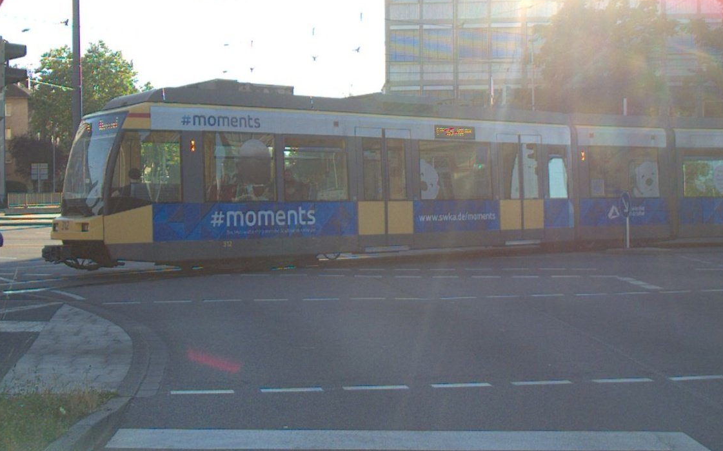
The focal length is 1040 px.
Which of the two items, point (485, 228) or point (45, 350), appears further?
point (485, 228)

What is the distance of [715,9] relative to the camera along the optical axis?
179 feet

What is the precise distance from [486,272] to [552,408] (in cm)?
1211

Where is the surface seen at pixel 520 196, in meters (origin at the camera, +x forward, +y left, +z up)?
(24.33, -3.68, 0.64)

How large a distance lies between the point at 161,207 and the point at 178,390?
1067 cm

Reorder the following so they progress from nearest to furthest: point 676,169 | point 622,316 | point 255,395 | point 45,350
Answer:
point 255,395, point 45,350, point 622,316, point 676,169

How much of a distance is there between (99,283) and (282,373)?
31.0 ft

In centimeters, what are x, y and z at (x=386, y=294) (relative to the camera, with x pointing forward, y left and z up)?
(1574, -37, -98)

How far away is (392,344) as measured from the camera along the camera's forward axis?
34.8 feet

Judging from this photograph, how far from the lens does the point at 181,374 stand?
878 centimetres

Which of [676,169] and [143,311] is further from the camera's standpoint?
[676,169]

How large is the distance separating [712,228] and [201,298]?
17.1m

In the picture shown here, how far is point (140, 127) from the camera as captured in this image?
18139 millimetres

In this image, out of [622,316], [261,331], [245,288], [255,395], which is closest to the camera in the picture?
[255,395]

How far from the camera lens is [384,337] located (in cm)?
1122

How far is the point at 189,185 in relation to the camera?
1862cm

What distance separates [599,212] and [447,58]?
30102 mm

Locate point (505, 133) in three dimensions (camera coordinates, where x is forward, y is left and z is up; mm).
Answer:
(24162, -3336, 2033)

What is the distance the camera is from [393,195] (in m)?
22.4

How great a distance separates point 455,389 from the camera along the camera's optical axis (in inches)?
321

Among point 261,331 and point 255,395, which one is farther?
point 261,331

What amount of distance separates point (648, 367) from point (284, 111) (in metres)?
11.9

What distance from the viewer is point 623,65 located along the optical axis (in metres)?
46.9
